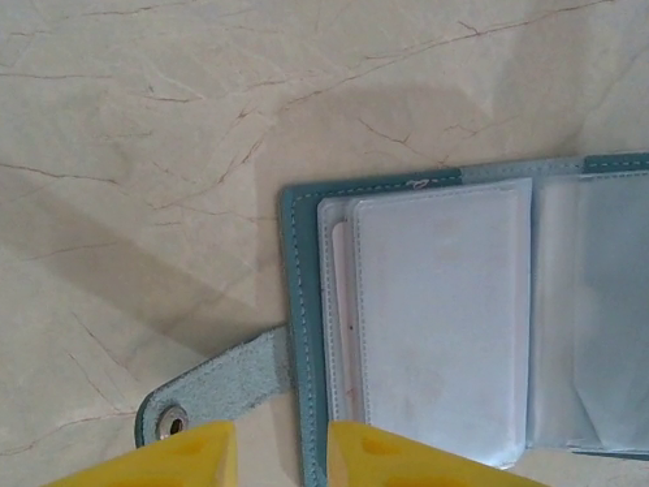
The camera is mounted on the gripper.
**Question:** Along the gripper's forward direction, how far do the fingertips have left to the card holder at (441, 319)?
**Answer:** Still 6.3 centimetres.

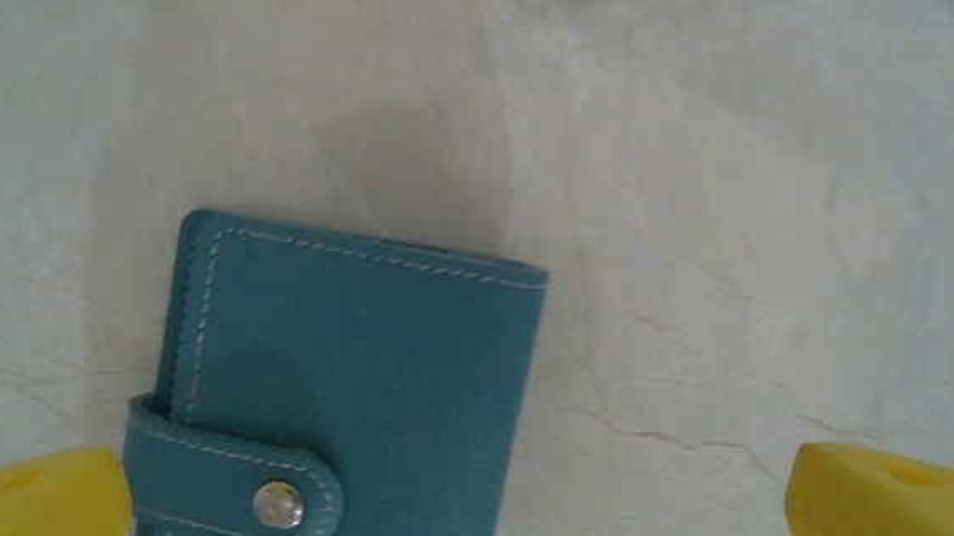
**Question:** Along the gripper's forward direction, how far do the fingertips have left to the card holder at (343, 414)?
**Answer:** Still 3.1 centimetres.

